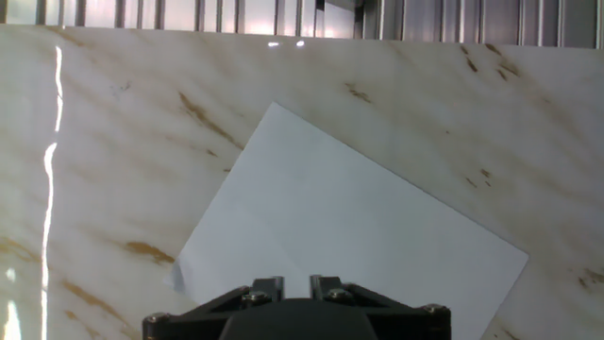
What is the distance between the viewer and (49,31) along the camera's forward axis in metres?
0.427

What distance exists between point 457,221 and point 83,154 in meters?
0.375

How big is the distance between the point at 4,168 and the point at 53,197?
0.189 ft

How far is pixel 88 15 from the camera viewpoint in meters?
0.430

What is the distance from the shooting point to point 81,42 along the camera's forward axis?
42.6cm

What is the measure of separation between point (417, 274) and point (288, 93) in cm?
22.0

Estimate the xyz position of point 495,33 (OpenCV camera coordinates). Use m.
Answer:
(0.191, -0.133, 0.429)

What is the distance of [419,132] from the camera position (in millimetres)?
424

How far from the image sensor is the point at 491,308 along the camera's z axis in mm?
419

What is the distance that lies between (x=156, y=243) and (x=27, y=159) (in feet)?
0.500

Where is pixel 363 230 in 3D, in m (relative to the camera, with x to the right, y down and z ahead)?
(0.058, 0.064, 0.421)

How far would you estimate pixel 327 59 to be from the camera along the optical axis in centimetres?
42.6

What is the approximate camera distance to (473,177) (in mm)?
422

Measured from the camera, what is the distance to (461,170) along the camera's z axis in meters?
0.423

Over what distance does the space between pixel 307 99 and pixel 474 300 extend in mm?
257

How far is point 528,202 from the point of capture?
0.422m

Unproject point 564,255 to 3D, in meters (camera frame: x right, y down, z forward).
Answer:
(0.255, 0.088, 0.421)
